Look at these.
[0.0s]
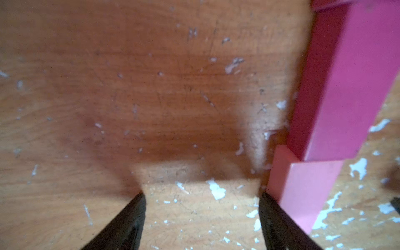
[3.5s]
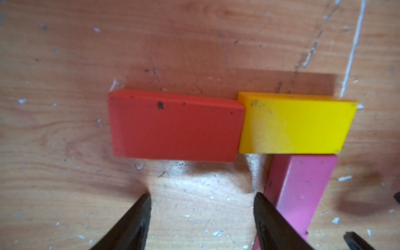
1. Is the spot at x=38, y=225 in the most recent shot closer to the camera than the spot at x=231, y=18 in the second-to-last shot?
nope
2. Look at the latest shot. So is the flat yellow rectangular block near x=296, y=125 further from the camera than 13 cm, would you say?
nope
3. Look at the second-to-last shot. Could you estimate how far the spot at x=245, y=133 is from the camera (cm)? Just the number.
7.7
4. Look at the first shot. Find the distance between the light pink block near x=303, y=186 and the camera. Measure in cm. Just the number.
7.7
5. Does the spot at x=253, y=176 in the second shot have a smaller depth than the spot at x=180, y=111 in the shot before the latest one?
nope
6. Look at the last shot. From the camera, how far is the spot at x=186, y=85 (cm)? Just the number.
7.3
